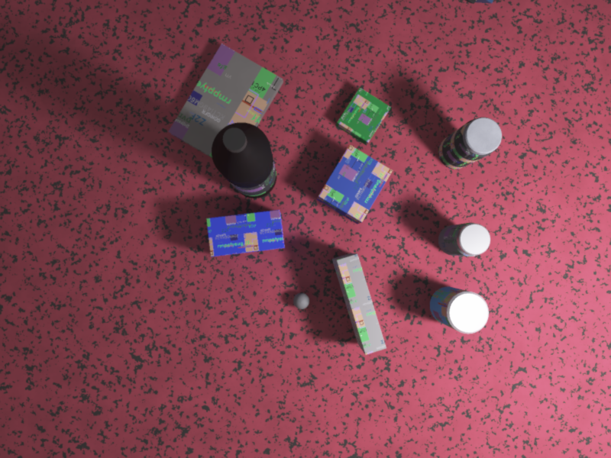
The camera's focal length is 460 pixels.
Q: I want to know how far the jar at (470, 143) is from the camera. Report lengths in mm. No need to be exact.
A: 778
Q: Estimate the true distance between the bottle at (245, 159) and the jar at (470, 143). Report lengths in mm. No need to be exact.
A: 391
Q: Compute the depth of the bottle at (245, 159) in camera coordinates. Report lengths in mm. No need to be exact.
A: 640
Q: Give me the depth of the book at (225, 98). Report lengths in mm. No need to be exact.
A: 900
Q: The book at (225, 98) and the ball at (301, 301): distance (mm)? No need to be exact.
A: 420
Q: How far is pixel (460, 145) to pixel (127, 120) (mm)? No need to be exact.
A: 637
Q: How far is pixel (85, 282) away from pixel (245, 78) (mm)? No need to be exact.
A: 506
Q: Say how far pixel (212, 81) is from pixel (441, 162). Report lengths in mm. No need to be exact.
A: 481
